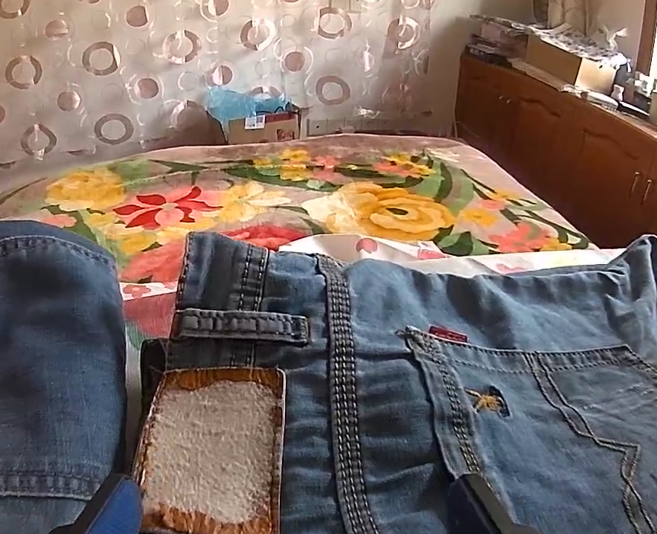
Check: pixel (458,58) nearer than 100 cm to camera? Nope
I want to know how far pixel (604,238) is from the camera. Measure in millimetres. 1394 mm
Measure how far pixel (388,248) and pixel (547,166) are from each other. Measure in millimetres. 1309 mm
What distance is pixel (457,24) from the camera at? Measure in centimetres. 187.3 cm
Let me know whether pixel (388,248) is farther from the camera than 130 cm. Nope
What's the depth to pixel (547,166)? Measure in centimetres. 161.8 cm
